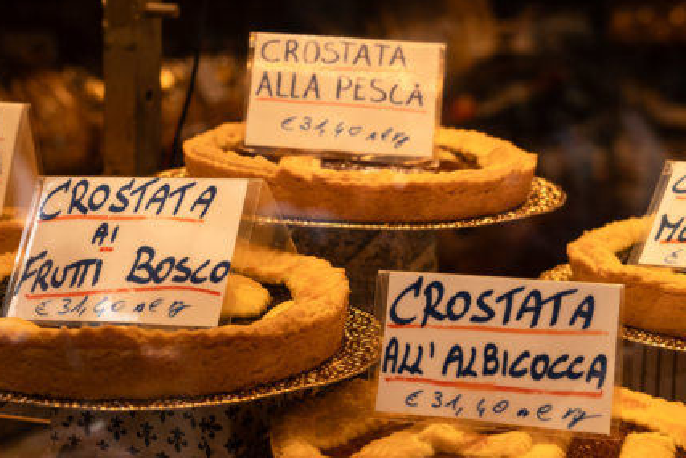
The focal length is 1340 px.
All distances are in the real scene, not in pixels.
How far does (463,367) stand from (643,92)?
3720 millimetres

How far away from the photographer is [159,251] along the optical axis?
39.7 inches

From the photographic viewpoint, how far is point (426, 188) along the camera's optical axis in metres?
1.25

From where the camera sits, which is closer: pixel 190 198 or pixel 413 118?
pixel 190 198

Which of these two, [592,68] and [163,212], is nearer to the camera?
[163,212]

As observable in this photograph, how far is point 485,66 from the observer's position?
11.6 ft

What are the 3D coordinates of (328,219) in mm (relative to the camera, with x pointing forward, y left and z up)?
(1255, 14, 9)

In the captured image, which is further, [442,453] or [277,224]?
[277,224]

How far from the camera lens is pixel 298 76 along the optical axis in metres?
1.38

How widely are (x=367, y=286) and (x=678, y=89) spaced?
355cm

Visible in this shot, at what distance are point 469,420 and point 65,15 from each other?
1.58 meters

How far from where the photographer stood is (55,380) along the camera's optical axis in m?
0.94

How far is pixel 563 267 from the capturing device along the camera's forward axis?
1.32 meters

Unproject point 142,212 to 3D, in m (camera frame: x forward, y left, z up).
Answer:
(1.03, 0.15, 0.01)

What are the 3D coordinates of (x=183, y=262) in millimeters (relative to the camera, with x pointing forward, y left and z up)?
(1001, 119, -25)

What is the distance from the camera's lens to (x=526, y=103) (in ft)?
11.8

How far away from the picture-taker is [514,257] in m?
1.62

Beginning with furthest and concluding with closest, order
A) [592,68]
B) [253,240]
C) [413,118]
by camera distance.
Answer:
1. [592,68]
2. [413,118]
3. [253,240]

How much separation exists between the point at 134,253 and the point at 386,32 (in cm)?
221

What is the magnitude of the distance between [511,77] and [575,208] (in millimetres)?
1197

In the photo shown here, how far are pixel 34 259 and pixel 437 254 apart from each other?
484 millimetres

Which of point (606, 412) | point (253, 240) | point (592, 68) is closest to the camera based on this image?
point (606, 412)

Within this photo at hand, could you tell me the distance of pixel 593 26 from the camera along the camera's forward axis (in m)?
4.35
